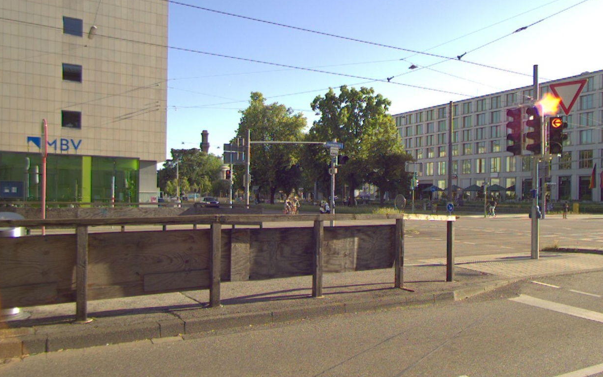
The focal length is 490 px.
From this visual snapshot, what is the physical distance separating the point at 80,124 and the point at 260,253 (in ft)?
114

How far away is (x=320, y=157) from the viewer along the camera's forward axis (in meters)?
69.0

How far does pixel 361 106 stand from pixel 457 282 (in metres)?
61.0

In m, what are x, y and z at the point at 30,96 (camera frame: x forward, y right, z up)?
(35.04, -19.16, 6.26)

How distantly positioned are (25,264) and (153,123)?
118ft

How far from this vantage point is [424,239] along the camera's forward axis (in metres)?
15.8

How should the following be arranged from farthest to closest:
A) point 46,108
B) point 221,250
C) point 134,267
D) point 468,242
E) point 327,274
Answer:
point 46,108 → point 468,242 → point 327,274 → point 221,250 → point 134,267

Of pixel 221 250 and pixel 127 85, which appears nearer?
pixel 221 250

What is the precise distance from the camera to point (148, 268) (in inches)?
214

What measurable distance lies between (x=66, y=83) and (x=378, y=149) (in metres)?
35.1

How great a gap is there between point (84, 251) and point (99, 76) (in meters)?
35.6

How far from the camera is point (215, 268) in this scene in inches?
229

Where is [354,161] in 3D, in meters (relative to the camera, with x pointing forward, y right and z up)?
(61.59, 6.71, 3.29)

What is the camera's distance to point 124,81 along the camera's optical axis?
38095 mm

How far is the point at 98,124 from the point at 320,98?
3400 centimetres

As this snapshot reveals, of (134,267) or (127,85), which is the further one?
(127,85)

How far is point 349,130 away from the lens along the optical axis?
66.5 m

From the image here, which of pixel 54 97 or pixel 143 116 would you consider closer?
pixel 54 97

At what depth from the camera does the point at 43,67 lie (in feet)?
116

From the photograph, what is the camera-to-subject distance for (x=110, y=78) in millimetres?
37590

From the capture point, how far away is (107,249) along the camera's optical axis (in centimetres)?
525

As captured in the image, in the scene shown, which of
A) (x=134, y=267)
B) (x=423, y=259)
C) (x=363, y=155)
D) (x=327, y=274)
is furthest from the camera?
(x=363, y=155)

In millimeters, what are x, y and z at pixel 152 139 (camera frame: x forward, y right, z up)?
(39088, -11826, 3713)
